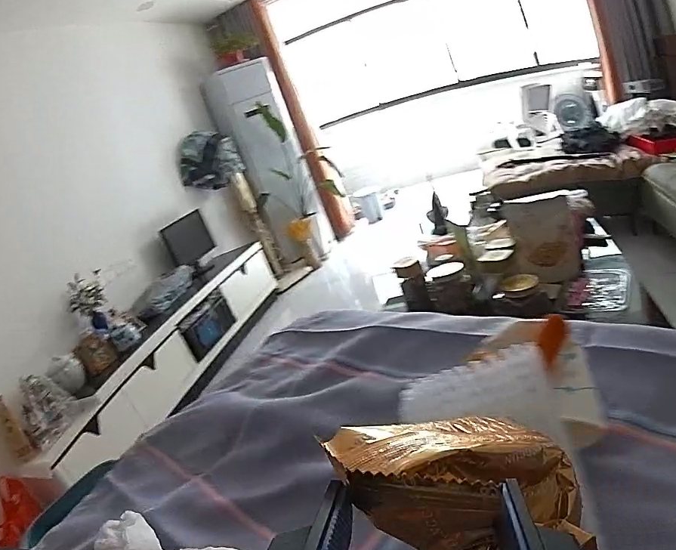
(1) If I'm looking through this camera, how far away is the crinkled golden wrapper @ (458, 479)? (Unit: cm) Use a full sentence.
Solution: The distance from the camera to the crinkled golden wrapper @ (458, 479) is 10.7 cm.
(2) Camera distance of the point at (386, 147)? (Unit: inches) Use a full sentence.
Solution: From the viewpoint of this photo, the point at (386, 147) is 191.6 in away.
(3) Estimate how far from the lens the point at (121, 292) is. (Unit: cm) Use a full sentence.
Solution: The point at (121, 292) has a depth from the camera of 235.7 cm.
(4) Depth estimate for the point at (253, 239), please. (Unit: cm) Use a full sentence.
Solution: The distance between the lens and the point at (253, 239) is 343.9 cm.
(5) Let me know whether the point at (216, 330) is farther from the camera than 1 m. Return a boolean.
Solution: True
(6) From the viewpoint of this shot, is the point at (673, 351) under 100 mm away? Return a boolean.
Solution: False
